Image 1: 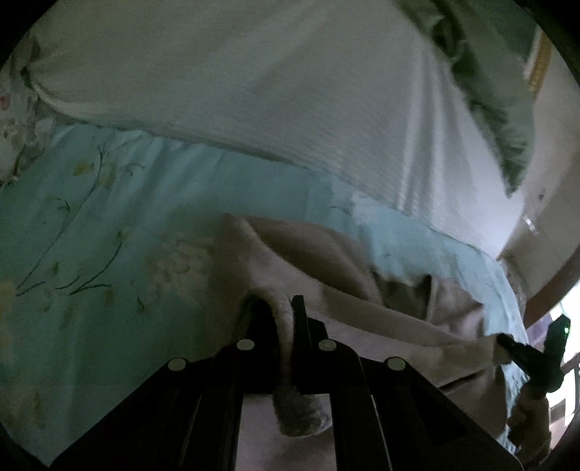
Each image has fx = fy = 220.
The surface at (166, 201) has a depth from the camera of 0.194 metres.
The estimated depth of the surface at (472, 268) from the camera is 0.410 metres.
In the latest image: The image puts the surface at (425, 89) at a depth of 0.211 metres.
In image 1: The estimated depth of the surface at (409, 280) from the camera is 0.281 metres.
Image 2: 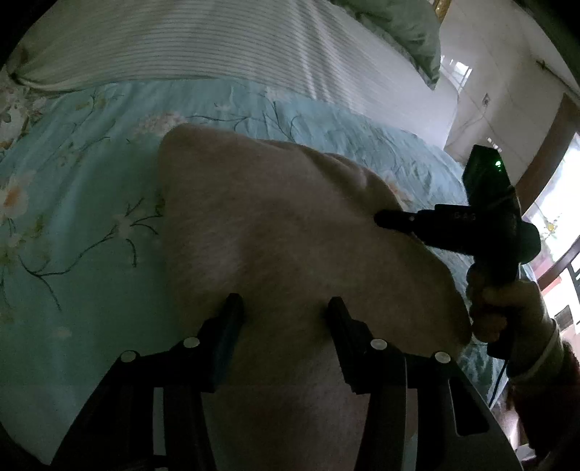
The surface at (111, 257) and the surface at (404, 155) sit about 0.555 metres from each other.
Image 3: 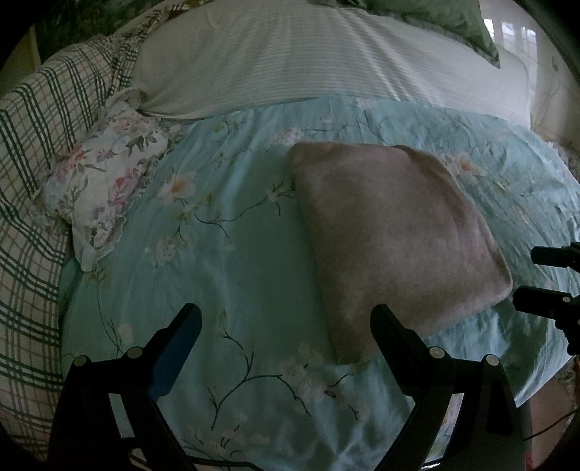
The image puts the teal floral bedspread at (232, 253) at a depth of 0.264 metres.
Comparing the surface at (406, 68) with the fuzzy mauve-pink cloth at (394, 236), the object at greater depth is the surface at (406, 68).
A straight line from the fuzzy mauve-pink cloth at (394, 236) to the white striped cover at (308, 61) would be 0.468 metres long.
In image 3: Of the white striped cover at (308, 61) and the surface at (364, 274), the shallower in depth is the surface at (364, 274).
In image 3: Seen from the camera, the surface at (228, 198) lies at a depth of 0.328 metres.
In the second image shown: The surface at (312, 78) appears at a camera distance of 0.404 metres.
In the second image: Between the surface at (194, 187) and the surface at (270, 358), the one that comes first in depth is the surface at (270, 358).
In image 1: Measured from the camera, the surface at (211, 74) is 0.191 metres away.
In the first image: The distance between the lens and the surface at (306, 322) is 0.094 metres.
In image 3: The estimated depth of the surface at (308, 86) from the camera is 0.452 metres.
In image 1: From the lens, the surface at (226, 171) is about 0.242 metres away.
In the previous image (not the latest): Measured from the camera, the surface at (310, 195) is 0.182 metres away.
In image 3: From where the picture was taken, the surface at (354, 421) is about 0.133 metres away.
